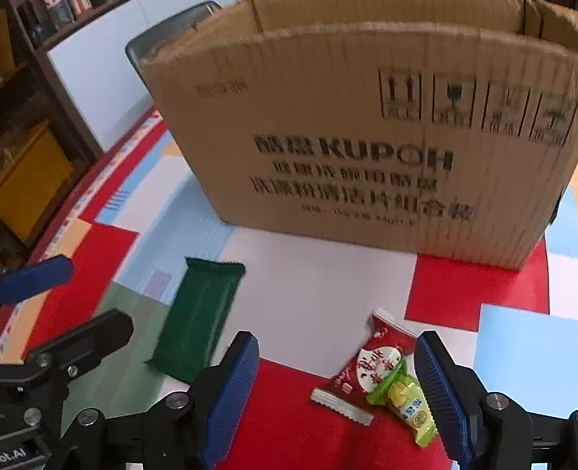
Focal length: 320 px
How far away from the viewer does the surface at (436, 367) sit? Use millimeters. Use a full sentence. The distance between the lens and the surface at (436, 367) is 87 millimeters.
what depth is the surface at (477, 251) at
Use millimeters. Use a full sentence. Measured from the camera, the surface at (477, 251) is 175 millimeters away.
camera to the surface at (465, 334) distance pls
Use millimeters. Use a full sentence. From the viewpoint of this photo, the surface at (465, 334) is 165 millimeters away.
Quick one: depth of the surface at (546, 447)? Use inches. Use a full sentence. From where the picture was taken, the surface at (546, 447) is about 1.9 inches away.
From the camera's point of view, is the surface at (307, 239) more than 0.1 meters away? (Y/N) Y.
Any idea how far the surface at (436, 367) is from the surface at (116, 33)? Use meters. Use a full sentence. As the crow flies, the surface at (436, 367) to the surface at (116, 33) is 1.202 meters.
